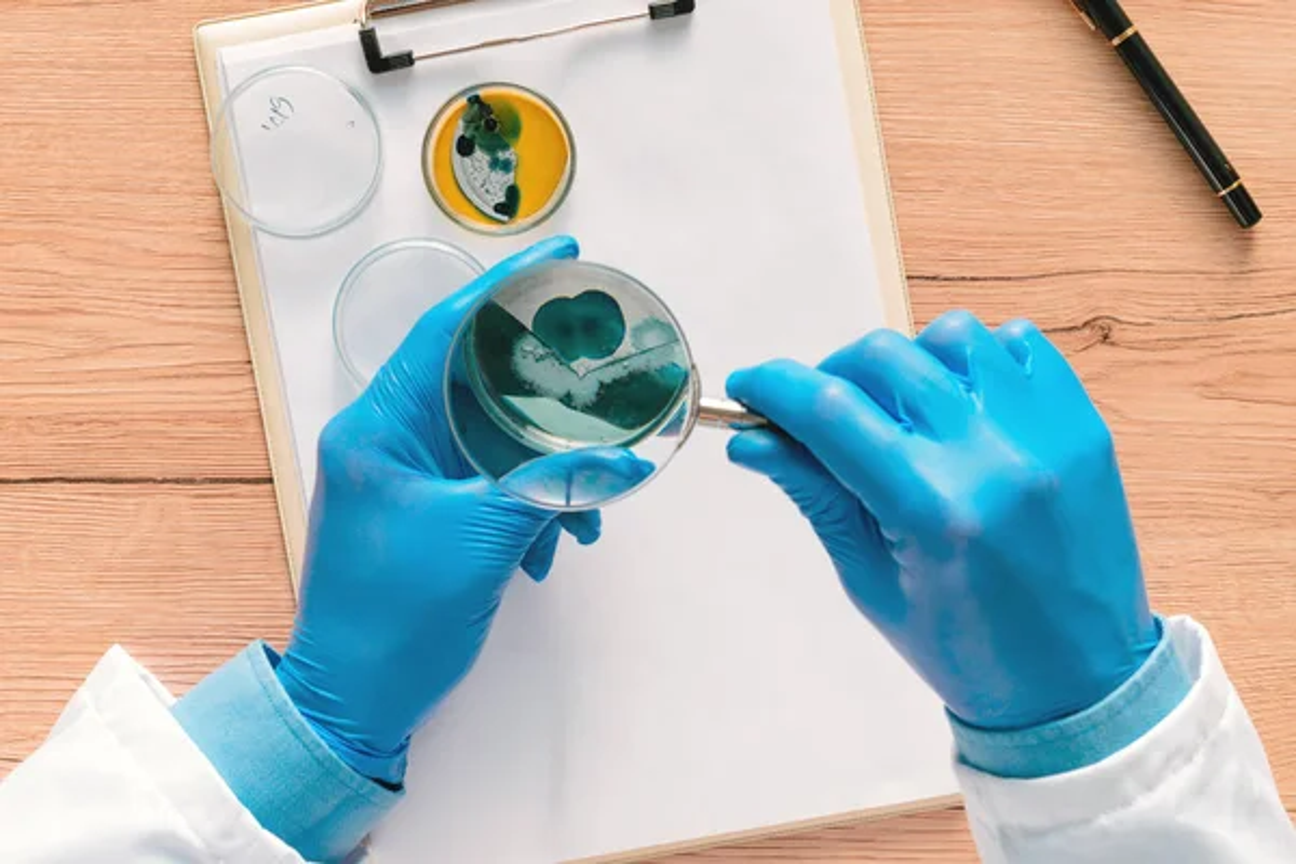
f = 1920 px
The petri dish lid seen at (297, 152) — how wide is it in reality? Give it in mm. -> The petri dish lid seen at (297, 152) is approximately 59 millimeters in width.
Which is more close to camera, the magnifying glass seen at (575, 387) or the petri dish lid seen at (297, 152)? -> Looking at the magnifying glass seen at (575, 387) and the petri dish lid seen at (297, 152), what sits nearer the lens is the magnifying glass.
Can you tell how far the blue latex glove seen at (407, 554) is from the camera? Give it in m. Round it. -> Relative to the camera, the blue latex glove seen at (407, 554) sits at a depth of 0.64 meters.
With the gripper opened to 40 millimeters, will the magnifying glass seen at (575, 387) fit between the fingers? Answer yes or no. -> no
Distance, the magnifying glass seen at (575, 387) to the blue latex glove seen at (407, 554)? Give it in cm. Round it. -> Between the magnifying glass seen at (575, 387) and the blue latex glove seen at (407, 554), the distance is 14 centimeters.
